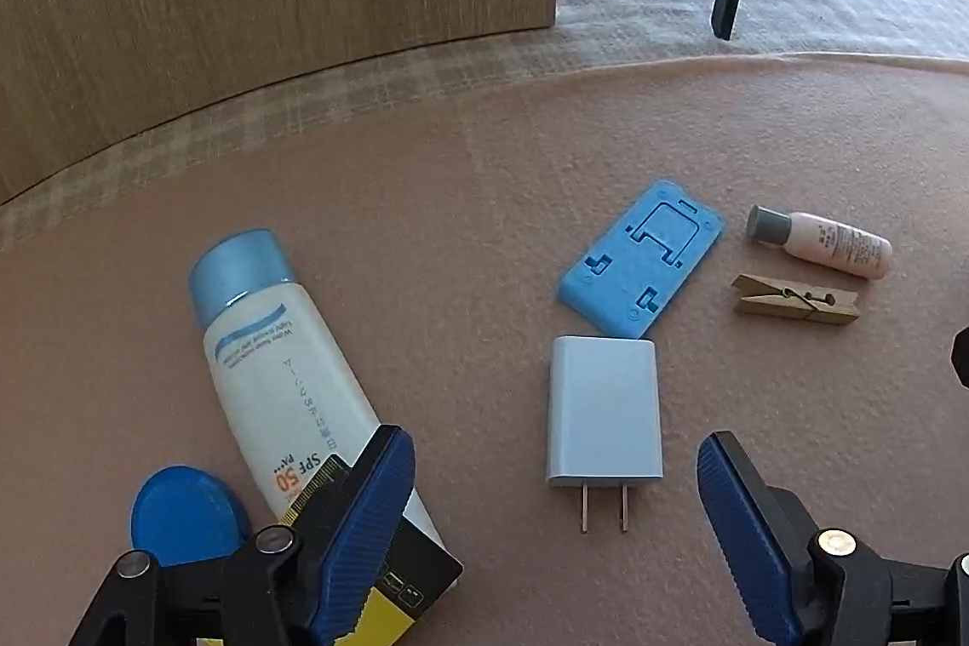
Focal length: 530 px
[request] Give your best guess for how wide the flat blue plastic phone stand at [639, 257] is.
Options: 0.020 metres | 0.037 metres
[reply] 0.037 metres
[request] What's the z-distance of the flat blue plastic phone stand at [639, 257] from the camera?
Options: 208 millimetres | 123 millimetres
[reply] 208 millimetres
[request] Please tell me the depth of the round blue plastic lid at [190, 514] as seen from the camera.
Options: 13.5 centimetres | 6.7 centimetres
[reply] 13.5 centimetres
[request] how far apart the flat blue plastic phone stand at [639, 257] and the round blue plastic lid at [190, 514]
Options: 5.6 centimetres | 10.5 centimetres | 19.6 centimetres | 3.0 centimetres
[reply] 19.6 centimetres
